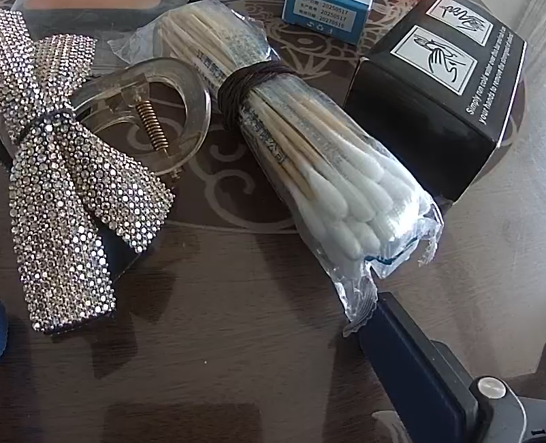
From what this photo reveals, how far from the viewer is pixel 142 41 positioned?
154mm

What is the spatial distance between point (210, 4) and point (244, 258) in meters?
0.097

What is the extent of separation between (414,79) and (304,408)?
107 millimetres

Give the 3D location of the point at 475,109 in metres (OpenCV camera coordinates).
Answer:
(0.072, -0.035, 0.130)

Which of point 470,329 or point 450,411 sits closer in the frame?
point 450,411

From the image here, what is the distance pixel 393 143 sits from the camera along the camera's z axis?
0.146m

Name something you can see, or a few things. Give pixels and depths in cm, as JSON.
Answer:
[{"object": "dark glossy table", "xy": [190, 387], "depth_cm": 10.5}, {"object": "rigid black box", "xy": [442, 94], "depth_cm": 13.0}, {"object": "rhinestone bow clip", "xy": [61, 170], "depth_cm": 7.8}]

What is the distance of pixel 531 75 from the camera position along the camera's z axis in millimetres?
217

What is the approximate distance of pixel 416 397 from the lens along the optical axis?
0.279 ft

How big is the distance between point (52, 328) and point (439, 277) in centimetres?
11.8

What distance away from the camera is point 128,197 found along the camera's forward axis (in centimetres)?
8.8

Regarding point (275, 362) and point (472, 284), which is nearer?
point (275, 362)

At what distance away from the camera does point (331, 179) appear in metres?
0.106

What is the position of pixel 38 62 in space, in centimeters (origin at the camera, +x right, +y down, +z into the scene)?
(-5.9, -4.1, 9.0)

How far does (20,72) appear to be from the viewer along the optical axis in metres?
0.078

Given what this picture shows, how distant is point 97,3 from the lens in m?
0.162

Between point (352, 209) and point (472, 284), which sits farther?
point (472, 284)

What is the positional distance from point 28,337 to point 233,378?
0.192ft
